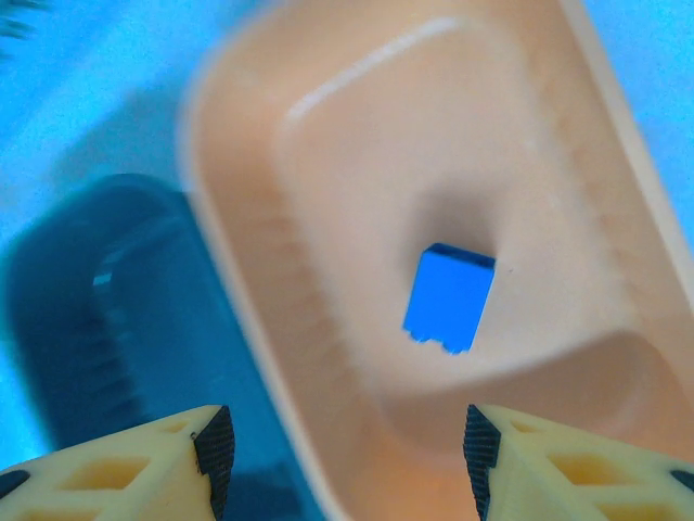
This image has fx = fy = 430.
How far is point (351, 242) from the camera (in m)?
0.233
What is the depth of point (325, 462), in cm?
19.6
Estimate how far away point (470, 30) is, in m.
0.196
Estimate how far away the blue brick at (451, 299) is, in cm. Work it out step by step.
Real size ≈ 3.2 cm
Opposite edges: (412, 289), (483, 308)
Size in pixels = sqrt((483 - 412)^2 + (308 - 289)^2) = 73 px
Depth = focal length * real size / size in pixels = 430 * 3.2 / 73 = 18.8 cm
